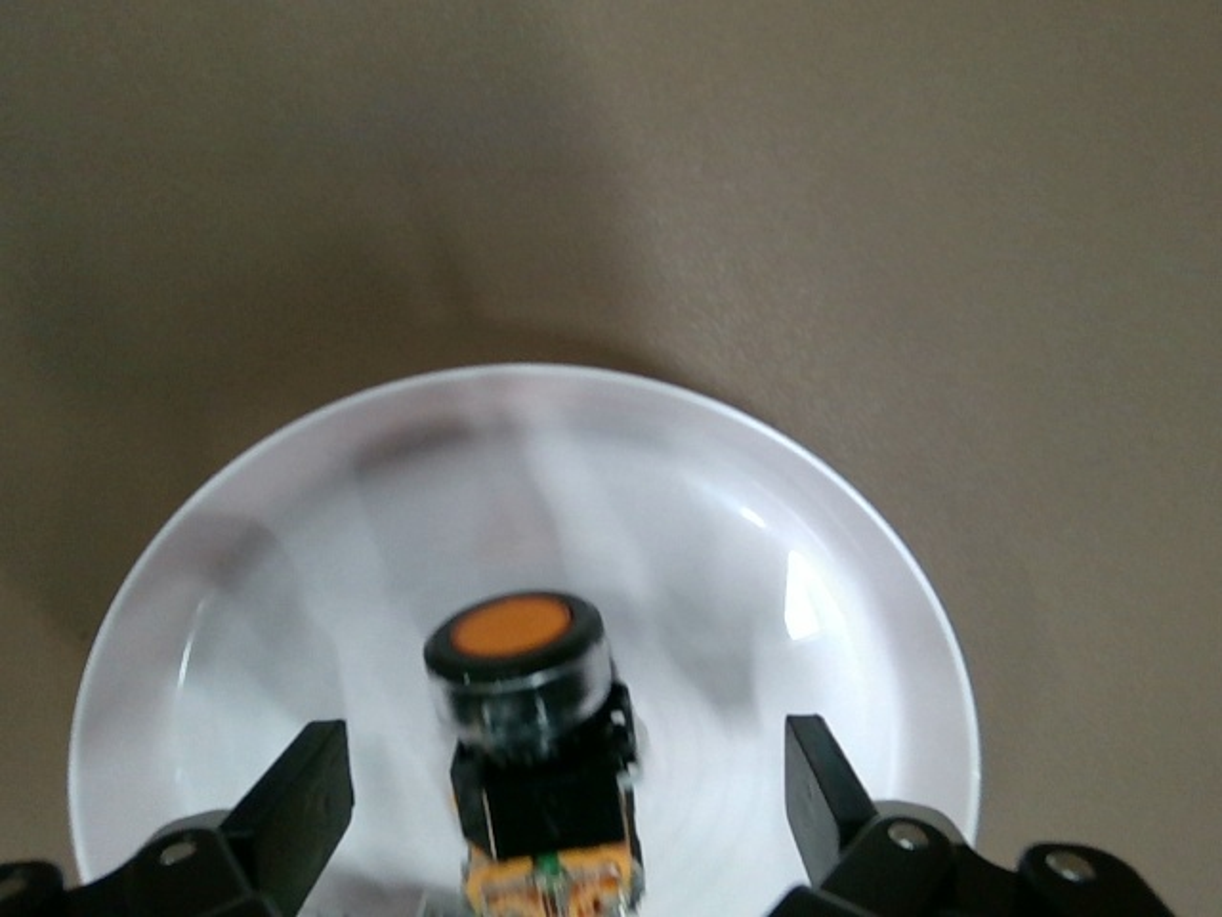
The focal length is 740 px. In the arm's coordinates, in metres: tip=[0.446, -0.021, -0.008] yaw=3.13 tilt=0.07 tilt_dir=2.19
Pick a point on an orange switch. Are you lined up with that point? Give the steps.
Orange switch: pixel (527, 717)
Spot straight below the gripper: (566, 730)
Offset right in the image ≈ -0.006 m
Offset up in the image ≈ 0.022 m
Image right, in the arm's axes = (cos(yaw), sin(yaw)) = (cos(3.13), sin(3.13)) = (-1.000, 0.012)
Image up, in the arm's axes = (-sin(yaw), cos(yaw)) = (-0.012, -1.000)
Move = offset right × image right + offset up × image up = -0.006 × (-1.000, 0.012) + 0.022 × (-0.012, -1.000) = (0.006, -0.022) m
Target = tip + move = (0.446, -0.021) + (0.006, -0.022) = (0.452, -0.043) m
Distance to move = √(0.006² + (-0.022)²) = 0.023 m
Lined up (within 0.02 m)? 0.023 ≥ 0.02, so no
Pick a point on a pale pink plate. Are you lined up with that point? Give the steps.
Pale pink plate: pixel (804, 514)
Spot straight below the gripper: (566, 730)
Offset right in the image ≈ 0.049 m
Offset up in the image ≈ 0.050 m
Image right, in the arm's axes = (cos(yaw), sin(yaw)) = (cos(3.13), sin(3.13)) = (-1.000, 0.012)
Image up, in the arm's axes = (-sin(yaw), cos(yaw)) = (-0.012, -1.000)
Move = offset right × image right + offset up × image up = 0.049 × (-1.000, 0.012) + 0.050 × (-0.012, -1.000) = (-0.050, -0.049) m
Target = tip + move = (0.446, -0.021) + (-0.050, -0.049) = (0.396, -0.070) m
Distance to move = √((-0.050)² + (-0.049)²) = 0.070 m
Lined up (within 0.02 m)? 0.070 ≥ 0.02, so no
